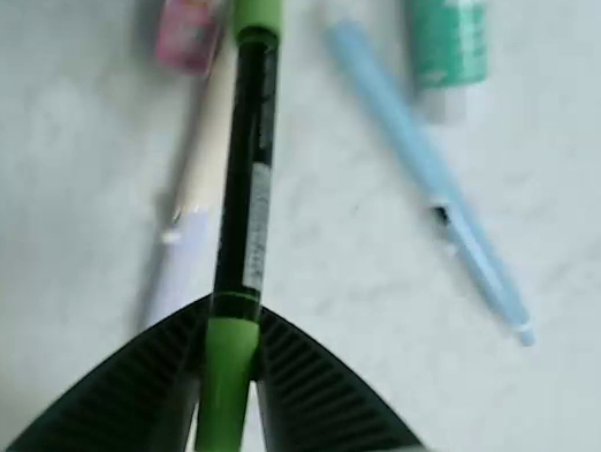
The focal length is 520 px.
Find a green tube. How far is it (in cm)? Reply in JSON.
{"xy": [443, 24], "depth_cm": 15.5}
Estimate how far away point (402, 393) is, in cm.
21.3
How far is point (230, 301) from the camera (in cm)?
11.1
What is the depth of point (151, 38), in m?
0.16
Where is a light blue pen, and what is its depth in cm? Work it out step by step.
Location: (430, 178)
Endpoints: (420, 190), (450, 171)
Size in the image = √((450 - 420)² + (190 - 171)²) = 36 px
Physical size ≈ 1.2 cm
Distance from the camera = focal length × physical size / size in the image = 520 × 1.2 / 36 = 17.3 cm
